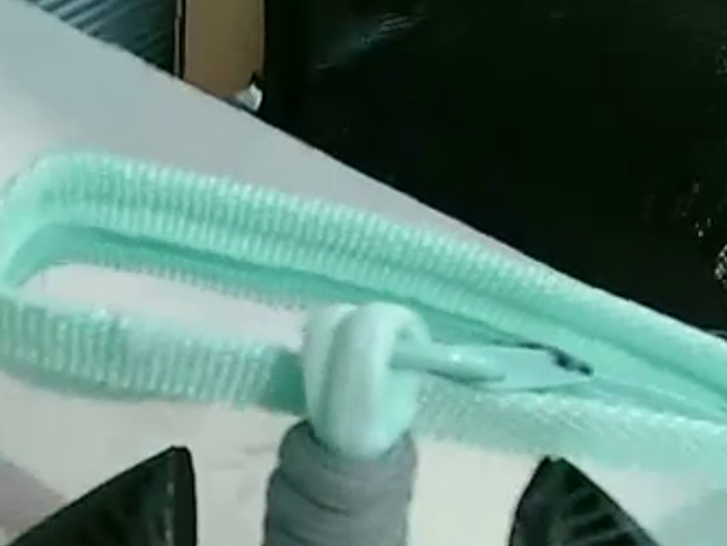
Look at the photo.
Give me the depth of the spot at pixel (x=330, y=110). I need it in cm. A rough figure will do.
about 65cm
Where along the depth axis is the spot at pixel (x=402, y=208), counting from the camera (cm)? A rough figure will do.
about 53cm
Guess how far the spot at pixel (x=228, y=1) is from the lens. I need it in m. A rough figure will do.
about 1.20m
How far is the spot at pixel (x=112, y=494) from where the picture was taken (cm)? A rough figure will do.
about 12cm
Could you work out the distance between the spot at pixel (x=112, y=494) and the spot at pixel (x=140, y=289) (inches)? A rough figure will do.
about 13in
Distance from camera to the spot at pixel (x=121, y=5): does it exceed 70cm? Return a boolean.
true
